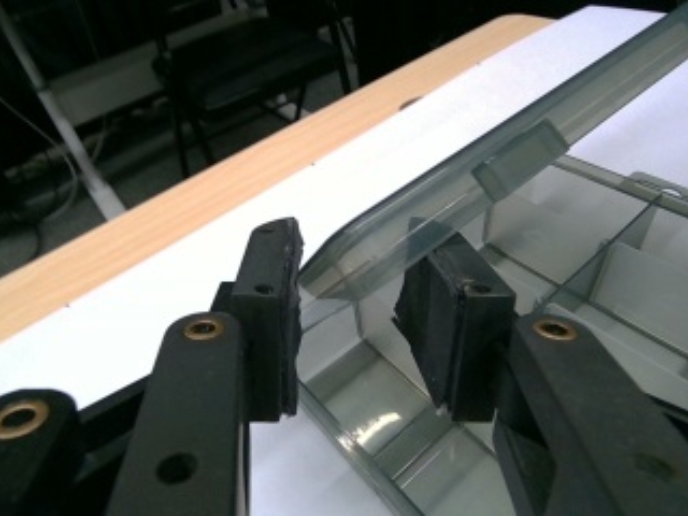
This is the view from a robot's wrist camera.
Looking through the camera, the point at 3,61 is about 1.362 m away.
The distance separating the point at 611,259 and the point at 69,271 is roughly 0.352 m.
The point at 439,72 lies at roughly 0.504 m from the camera.
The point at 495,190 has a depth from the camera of 0.090 m.
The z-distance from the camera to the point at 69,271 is 0.341 m.
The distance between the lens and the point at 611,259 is 0.217 m.
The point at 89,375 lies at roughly 0.247 m from the camera.
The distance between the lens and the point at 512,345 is 0.073 m.
